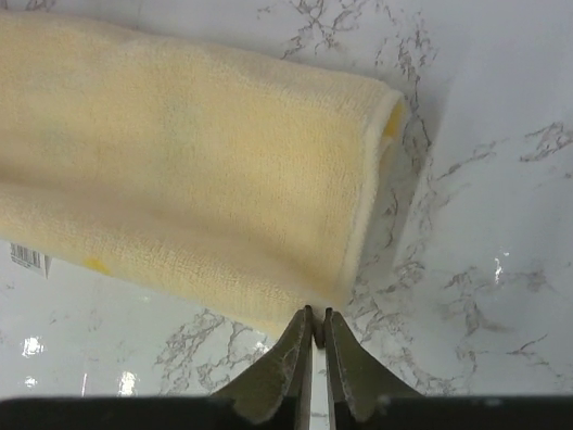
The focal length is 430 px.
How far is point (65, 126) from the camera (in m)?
0.207
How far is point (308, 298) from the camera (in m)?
0.162
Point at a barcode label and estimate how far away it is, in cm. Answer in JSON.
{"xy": [35, 265], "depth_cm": 24.9}
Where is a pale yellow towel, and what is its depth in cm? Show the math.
Location: (203, 173)
Edge pixels: (141, 283), (195, 42)
Apparent span = sqrt((195 - 141)^2 + (283 - 42)^2) = 247 px
Real span: about 10.4 cm
Depth = focal length * real span / apparent span = 430 * 10.4 / 247 = 18.1 cm
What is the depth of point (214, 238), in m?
0.185
